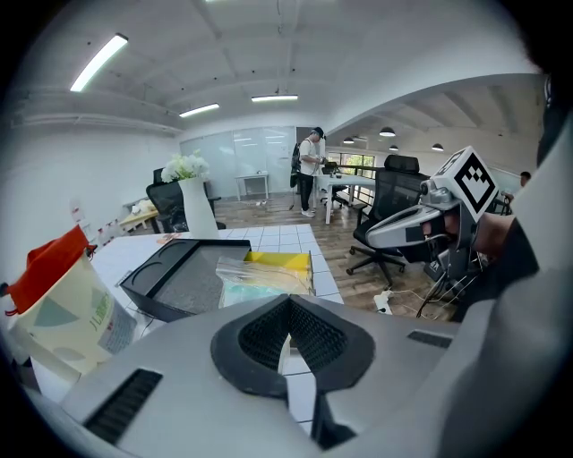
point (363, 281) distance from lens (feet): 3.8
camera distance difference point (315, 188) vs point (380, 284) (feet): 5.7
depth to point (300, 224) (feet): 1.9
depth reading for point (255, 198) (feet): 14.2
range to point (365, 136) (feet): 12.6
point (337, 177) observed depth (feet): 7.4
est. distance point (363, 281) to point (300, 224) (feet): 3.5
